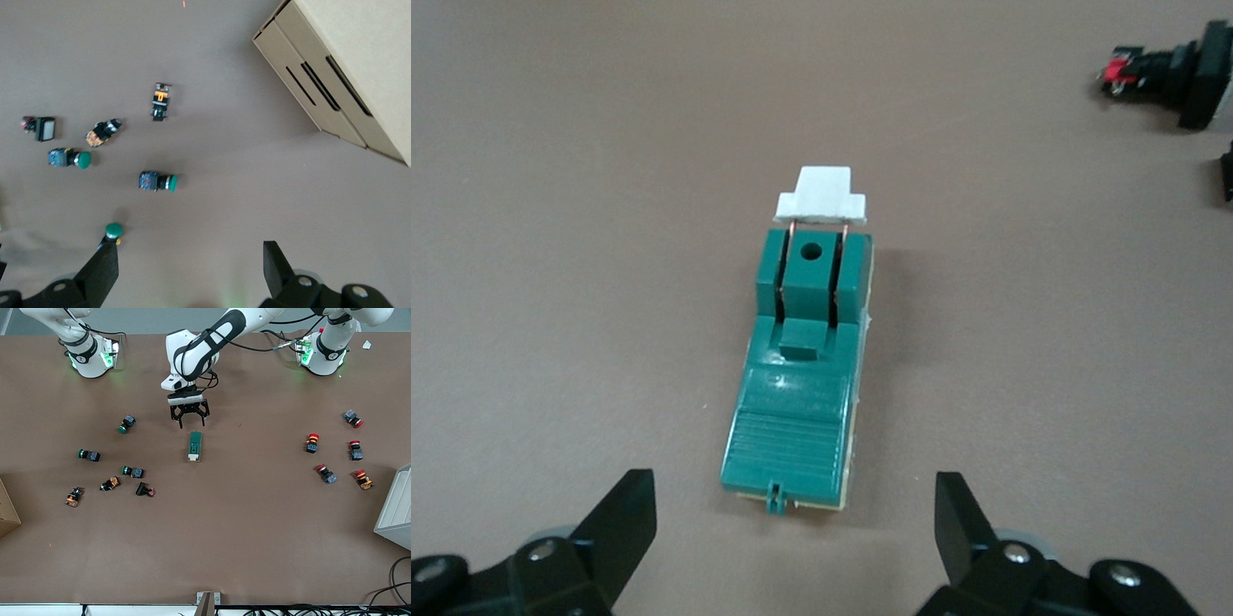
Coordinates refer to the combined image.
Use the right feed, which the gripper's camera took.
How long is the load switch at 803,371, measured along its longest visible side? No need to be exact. I'd put the load switch at 803,371 at 14 centimeters.
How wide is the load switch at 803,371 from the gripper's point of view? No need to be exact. Looks like 5 centimeters.
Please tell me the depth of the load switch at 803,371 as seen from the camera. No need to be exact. Close to 19 centimeters.
